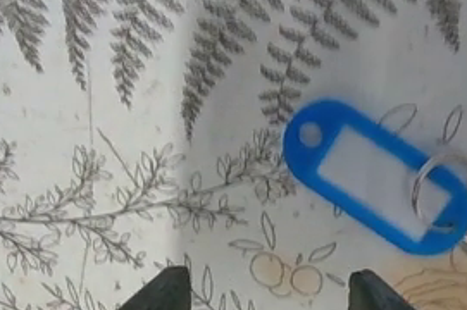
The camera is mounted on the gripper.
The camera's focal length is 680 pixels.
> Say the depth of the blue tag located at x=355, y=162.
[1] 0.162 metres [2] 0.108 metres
[1] 0.162 metres
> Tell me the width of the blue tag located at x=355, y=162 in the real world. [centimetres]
2.2 centimetres
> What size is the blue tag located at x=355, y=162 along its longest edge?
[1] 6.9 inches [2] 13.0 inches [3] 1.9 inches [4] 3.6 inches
[3] 1.9 inches
